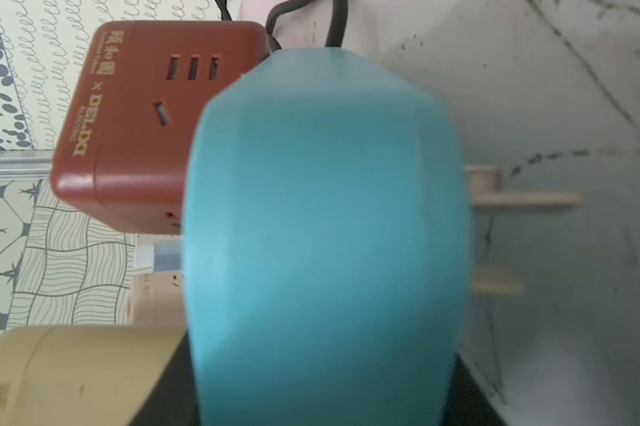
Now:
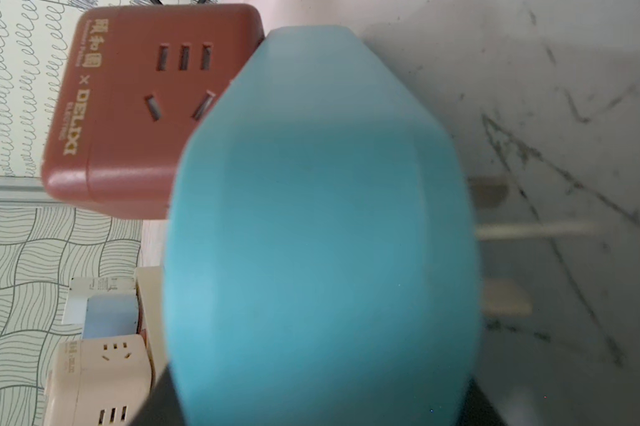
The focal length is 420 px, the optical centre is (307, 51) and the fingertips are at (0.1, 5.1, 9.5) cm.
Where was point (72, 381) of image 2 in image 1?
[148, 303]
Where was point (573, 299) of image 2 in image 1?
[608, 108]
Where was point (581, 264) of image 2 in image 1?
[615, 76]
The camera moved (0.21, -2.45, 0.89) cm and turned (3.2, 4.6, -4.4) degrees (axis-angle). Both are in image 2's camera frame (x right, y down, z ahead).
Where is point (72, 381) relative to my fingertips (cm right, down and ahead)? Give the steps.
Same point in image 1: (148, 303)
Lens distortion: small
Without the rotation = (148, 303) rotated by (-3.2, -4.6, 4.4) degrees = (80, 331)
Parallax in y = 331 − 381 = -50 px
Pixels from centre = 331 − 51 = 280 px
Depth = (focal length × move down − pixels from centre × move ahead) ÷ parallax = (420 × (-2.45) − 280 × 0.89) ÷ (-50) = (-1029 − 249.2) ÷ (-50) = -1278.2 ÷ (-50) = 25.6 cm
Right of the camera ≈ -14.4 cm
Down from the camera ≈ 18.9 cm
From the fingertips = (right, down, depth) − fingertips = (-14.4, 18.9, 25.6) − (0.1, 5.1, 9.5) = (-14.5, 13.8, 16.1) cm
Would closing now pinch that exact spot? no
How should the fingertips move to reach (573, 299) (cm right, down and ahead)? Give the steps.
Same point in image 1: (608, 108)
Lens distortion: small, but non-square pixels can throw off triangulation
Estimated depth ≈ 8.2 cm
Right of the camera ≈ 5.2 cm
Down from the camera ≈ 4.6 cm
From the fingertips = (right, down, depth) − fingertips = (5.2, 4.6, 8.2) − (0.1, 5.1, 9.5) = (5.1, -0.5, -1.3) cm
Would closing now pinch that exact spot? no
